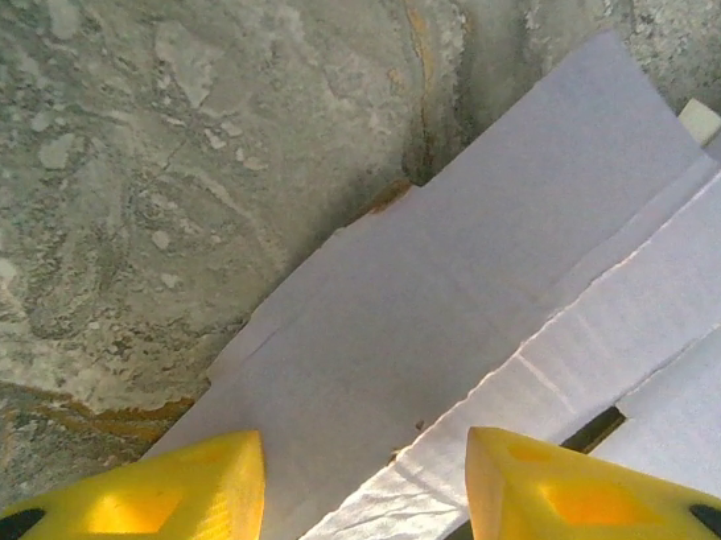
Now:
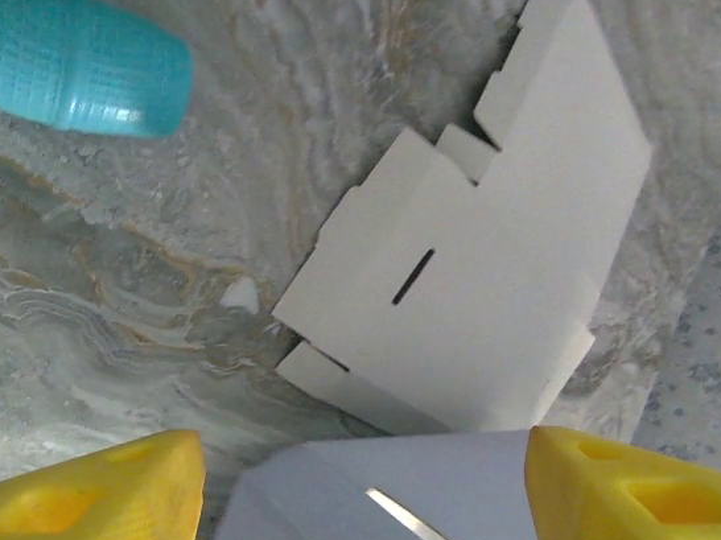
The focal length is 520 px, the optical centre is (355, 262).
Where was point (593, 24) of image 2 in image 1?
out of view
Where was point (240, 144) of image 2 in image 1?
[247, 68]
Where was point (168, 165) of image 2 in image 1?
[9, 174]
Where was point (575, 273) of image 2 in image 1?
out of view
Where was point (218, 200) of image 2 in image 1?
[204, 245]
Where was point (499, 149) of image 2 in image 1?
out of view
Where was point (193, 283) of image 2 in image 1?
hidden
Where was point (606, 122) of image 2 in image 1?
out of view
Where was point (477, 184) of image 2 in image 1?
out of view
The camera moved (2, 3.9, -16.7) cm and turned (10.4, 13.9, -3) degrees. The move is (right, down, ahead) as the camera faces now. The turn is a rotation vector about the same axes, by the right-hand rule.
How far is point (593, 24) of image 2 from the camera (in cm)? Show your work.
In image 1: out of view, so can't triangulate
Estimated depth ≈ 38.3 cm
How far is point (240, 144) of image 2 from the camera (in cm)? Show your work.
In image 1: (247, 68)
Lens distortion: small
With the camera's turn undone = (247, 68) rotated by (-10.4, -13.9, 3) degrees = (124, 150)
Parallax in x = 124 - 240 = -116 px
Pixels from centre = 124 - 355 = -231 px
Depth = (focal length * move right - pixels from centre * move ahead) / parallax = (520 * 2 - (-231) * (-16.7)) / (-116) = (1040 - 3857.7) / (-116) = -2817.7 / (-116) = 24.3 cm
